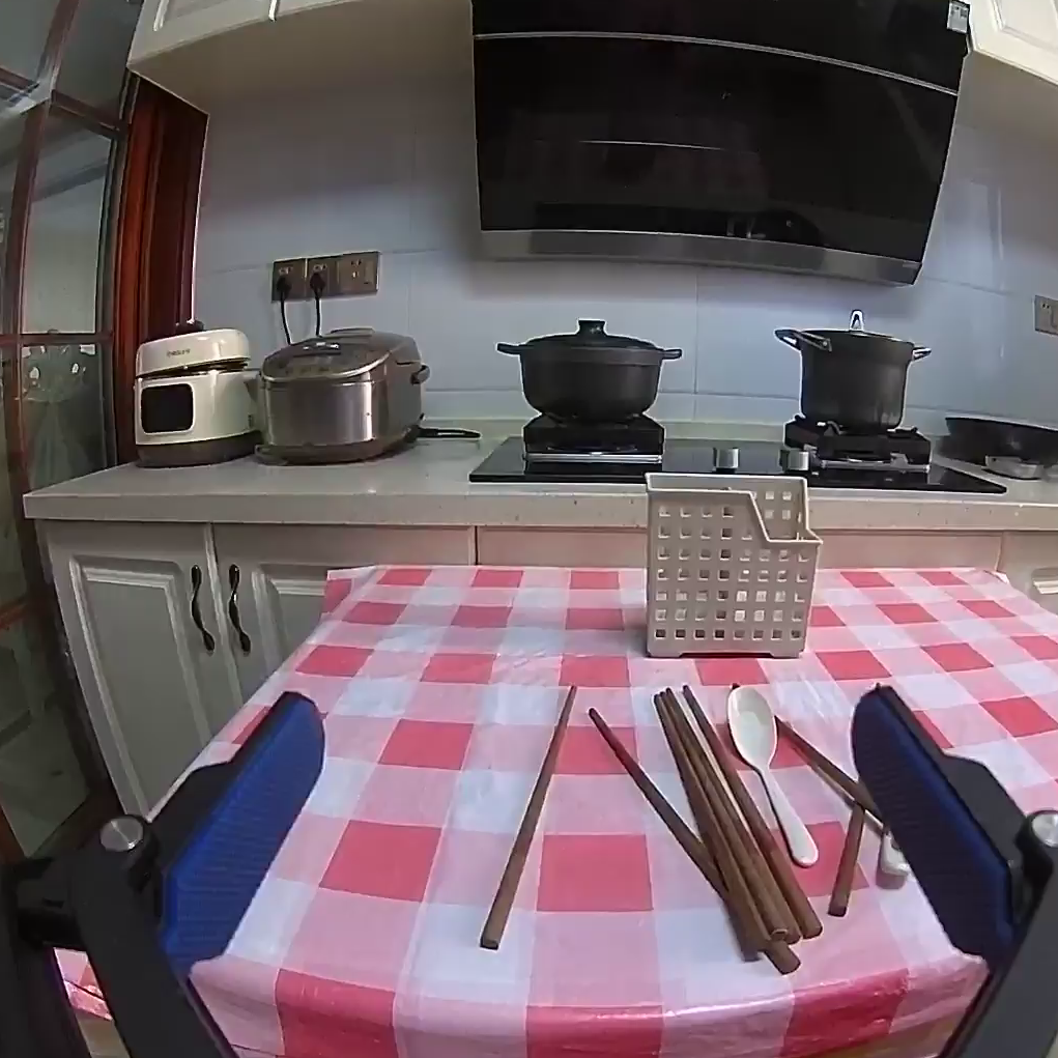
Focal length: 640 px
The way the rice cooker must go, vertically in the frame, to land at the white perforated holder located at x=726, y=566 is down.
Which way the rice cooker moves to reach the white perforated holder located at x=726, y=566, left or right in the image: right.
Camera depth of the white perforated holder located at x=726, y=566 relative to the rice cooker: closer.
